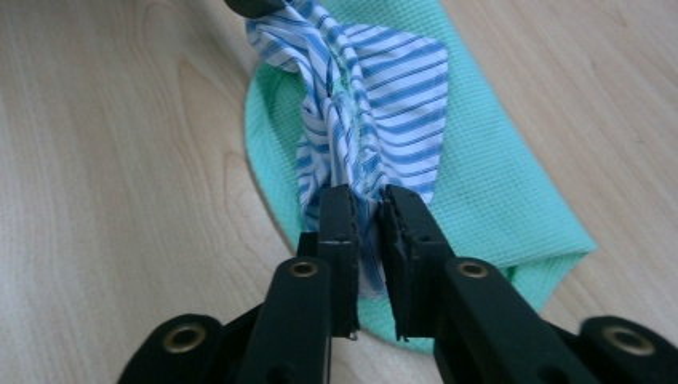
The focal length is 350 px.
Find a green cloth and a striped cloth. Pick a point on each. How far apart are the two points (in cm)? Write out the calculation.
Green cloth: pixel (509, 224), depth ≈ 15.0 cm
Striped cloth: pixel (373, 68), depth ≈ 16.0 cm
Difference across the image ≈ 9.2 cm
Depth difference = 16.0 − 15.0 = 1.0 cm
Straight-line distance = √(difference across the image² + depth difference²) = √(9.2² + 1.0²) = 9.3 cm
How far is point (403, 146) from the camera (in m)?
0.156
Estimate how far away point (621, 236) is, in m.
0.173
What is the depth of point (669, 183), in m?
0.190
